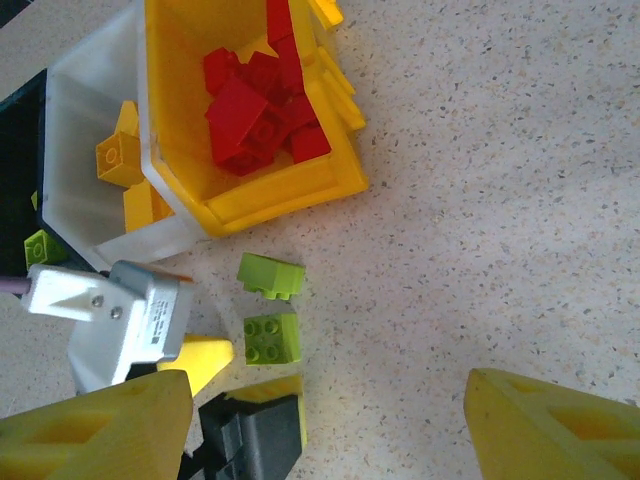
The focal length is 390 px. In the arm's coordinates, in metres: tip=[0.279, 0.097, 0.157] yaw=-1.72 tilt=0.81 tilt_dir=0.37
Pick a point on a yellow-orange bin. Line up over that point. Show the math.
Yellow-orange bin: pixel (175, 100)
Spot straight below the gripper: (446, 355)
Gap right in the image ≈ -0.153 m
Gap up in the image ≈ 0.168 m
Image right, in the arm's axes = (cos(yaw), sin(yaw)) = (cos(-1.72), sin(-1.72)) = (-0.149, -0.989)
Image up, in the arm's axes = (-sin(yaw), cos(yaw)) = (0.989, -0.149)
Move = gap right * image right + gap up * image up = -0.153 * (-0.149, -0.989) + 0.168 * (0.989, -0.149) = (0.189, 0.126) m
Goal = tip + move = (0.279, 0.097) + (0.189, 0.126) = (0.468, 0.223) m
Length of the move = sqrt(0.189^2 + 0.126^2) = 0.227 m
Lined up before moving (within 0.02 m)? 0.227 >= 0.02, so no
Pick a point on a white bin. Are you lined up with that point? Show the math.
White bin: pixel (85, 150)
Spot straight below the gripper: (446, 355)
Gap right in the image ≈ -0.275 m
Gap up in the image ≈ 0.166 m
Image right, in the arm's axes = (cos(yaw), sin(yaw)) = (cos(-1.72), sin(-1.72)) = (-0.149, -0.989)
Image up, in the arm's axes = (-sin(yaw), cos(yaw)) = (0.989, -0.149)
Move = gap right * image right + gap up * image up = -0.275 * (-0.149, -0.989) + 0.166 * (0.989, -0.149) = (0.205, 0.247) m
Goal = tip + move = (0.279, 0.097) + (0.205, 0.247) = (0.484, 0.344) m
Length of the move = sqrt(0.205^2 + 0.247^2) = 0.321 m
Lined up (within 0.02 m)? 0.321 >= 0.02, so no
